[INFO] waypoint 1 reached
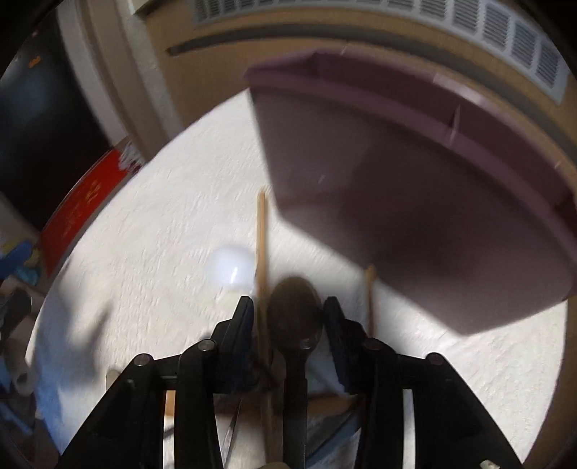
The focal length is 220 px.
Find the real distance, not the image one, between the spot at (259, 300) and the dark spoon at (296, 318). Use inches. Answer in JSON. {"answer_in": 1.0}
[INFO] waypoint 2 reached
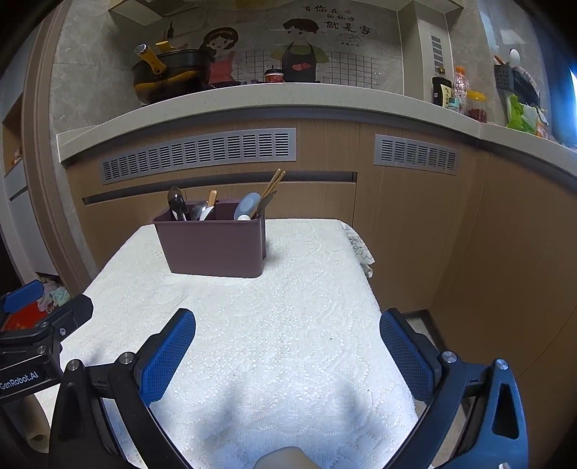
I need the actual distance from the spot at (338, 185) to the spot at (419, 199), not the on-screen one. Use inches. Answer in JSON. {"answer_in": 10.0}
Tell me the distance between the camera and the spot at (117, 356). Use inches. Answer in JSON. {"answer_in": 8.1}
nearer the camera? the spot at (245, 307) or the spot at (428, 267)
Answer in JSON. {"answer": "spot at (245, 307)"}
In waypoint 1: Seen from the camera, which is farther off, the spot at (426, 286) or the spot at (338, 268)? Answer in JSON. {"answer": "spot at (338, 268)"}
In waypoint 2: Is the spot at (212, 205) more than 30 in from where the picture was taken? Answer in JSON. {"answer": false}
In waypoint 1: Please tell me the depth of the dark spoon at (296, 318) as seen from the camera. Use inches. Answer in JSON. {"answer_in": 4.3}
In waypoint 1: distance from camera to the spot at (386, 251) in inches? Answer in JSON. {"answer_in": 4.1}
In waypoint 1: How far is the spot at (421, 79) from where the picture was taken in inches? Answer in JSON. {"answer_in": 3.2}
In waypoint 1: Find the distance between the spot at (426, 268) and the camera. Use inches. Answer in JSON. {"answer_in": 3.5}
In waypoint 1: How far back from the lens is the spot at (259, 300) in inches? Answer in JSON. {"answer_in": 4.9}
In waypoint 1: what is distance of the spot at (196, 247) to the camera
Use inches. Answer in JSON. {"answer_in": 6.2}
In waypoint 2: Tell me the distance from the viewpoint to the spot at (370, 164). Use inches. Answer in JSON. {"answer_in": 19.7}
